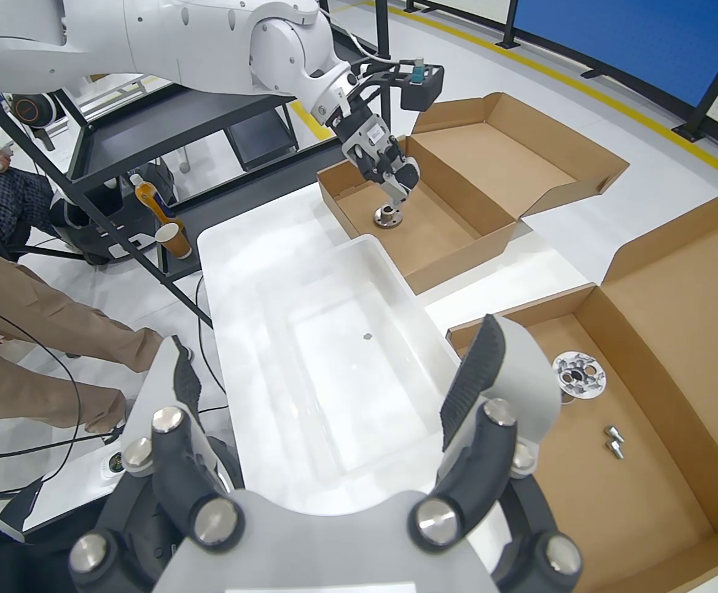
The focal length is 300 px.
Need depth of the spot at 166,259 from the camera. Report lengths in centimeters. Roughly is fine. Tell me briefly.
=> About 96 centimetres.
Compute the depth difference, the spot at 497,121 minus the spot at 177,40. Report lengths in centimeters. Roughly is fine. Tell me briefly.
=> Close to 35 centimetres.
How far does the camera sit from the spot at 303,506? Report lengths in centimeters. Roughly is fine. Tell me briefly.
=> Depth: 35 centimetres.
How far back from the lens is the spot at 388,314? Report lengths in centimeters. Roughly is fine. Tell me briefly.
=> Somewhere near 47 centimetres.
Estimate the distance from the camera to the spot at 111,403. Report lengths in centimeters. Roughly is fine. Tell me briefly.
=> It's roughly 96 centimetres from the lens.
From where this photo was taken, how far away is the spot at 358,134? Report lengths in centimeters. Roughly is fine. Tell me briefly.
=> It's about 41 centimetres away.
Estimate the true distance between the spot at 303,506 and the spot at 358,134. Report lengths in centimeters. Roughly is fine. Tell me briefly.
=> The distance is about 49 centimetres.
